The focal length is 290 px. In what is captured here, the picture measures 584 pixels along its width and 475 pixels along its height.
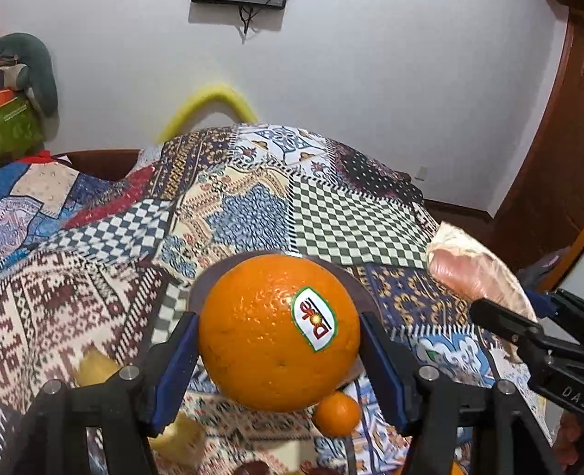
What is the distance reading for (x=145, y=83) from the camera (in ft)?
3.48

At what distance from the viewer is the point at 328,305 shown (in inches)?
3.96

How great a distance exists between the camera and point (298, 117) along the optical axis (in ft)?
4.37

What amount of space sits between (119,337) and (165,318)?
0.167ft

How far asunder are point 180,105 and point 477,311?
1.39m

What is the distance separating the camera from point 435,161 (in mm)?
1607

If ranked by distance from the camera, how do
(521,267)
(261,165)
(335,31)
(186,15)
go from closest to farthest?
(261,165), (186,15), (335,31), (521,267)

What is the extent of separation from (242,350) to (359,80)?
1.45 meters

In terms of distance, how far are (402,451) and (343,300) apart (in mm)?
178

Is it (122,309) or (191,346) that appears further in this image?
(122,309)

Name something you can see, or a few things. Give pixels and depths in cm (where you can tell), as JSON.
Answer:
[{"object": "wedge", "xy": [474, 269], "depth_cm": 16.2}, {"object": "big orange", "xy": [274, 331], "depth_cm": 9.3}, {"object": "door", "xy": [576, 139]}]

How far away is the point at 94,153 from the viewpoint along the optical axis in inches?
26.12

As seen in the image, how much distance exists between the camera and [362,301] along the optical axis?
297mm

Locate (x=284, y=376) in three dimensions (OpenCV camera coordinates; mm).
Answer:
(-2, 49, 92)

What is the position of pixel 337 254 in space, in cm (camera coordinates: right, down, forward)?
(6.0, 2.3, 37.6)

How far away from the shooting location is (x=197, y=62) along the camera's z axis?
1.06 m

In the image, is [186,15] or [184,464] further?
[186,15]

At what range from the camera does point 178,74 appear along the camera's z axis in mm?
1076
